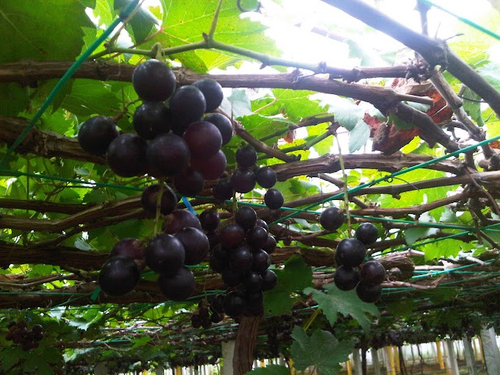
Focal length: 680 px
**Depth to the large grape leaf at pixel (343,305), please. Answer in millimetres. Return JSON.**
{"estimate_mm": 672}

**Which of these two is further from the camera: the grape bunch at pixel (165,131), pixel (92,64)? Return JSON.**
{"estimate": "pixel (92,64)"}

**Distance of the single grape at pixel (154,80) relative to the large grape leaf at pixel (343,305)? Answer in millimetres. Return JSON.**
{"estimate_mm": 366}

